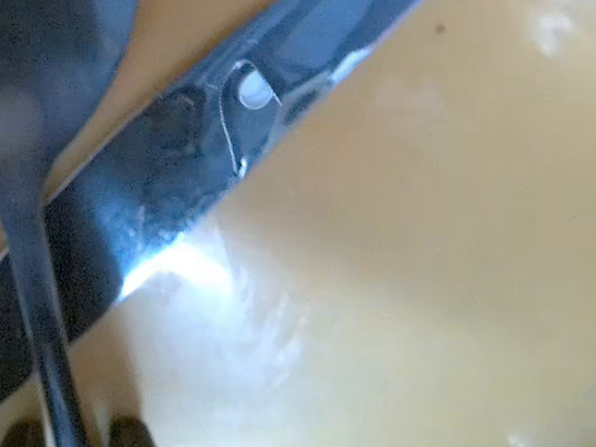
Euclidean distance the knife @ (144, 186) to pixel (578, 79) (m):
0.054
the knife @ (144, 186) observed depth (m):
0.073
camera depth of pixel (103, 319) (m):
0.081
